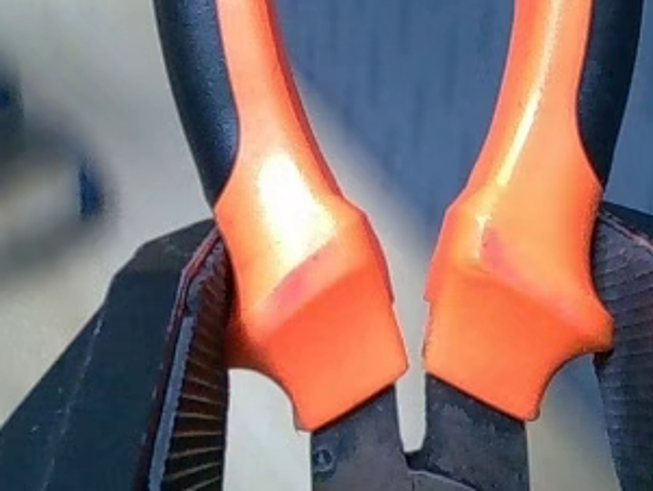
Of the two, pixel [74, 42] and pixel [5, 476], the farther is pixel [74, 42].
The straight-line distance between pixel [235, 55] and pixel [74, 42] is 23 centimetres.
Pixel [235, 55] appears at a camera distance of 9 centimetres.
As far as I can tell, pixel [326, 263] is 8 centimetres from the camera.
